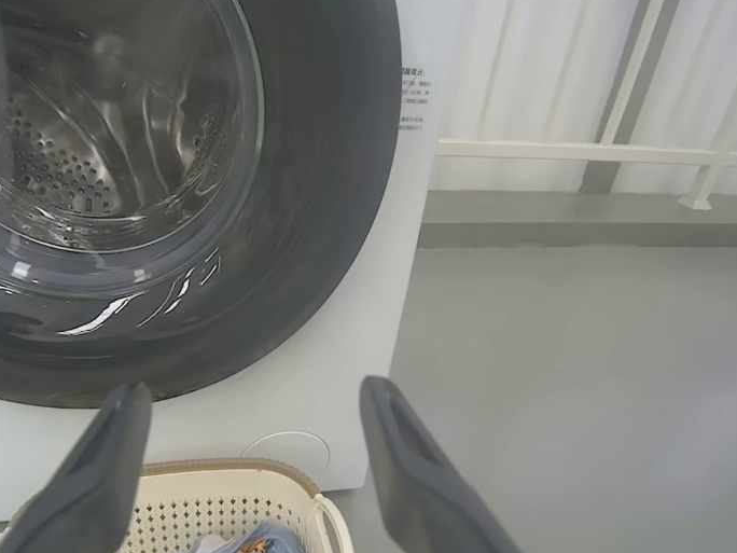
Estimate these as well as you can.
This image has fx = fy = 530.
Prompt: Measure how much further back the point at <571, 55> is relative to the point at <110, 217>. Use meters.
Response: About 0.92 m.

Prompt: Depth check: which is nearer the camera, the point at <537, 31> or the point at <579, 166>?
Response: The point at <537, 31>.

Prompt: What's the distance to the point at <49, 68> from the camera position? Use meters.
Response: About 0.37 m.

Prompt: Compare the point at <543, 199> with the point at <262, 8>: which one is closer to the camera?
Response: The point at <262, 8>.

Prompt: Estimate the real-world distance between the point at <537, 31> and the point at <110, 217>. Use meters.
Response: About 1.18 m.

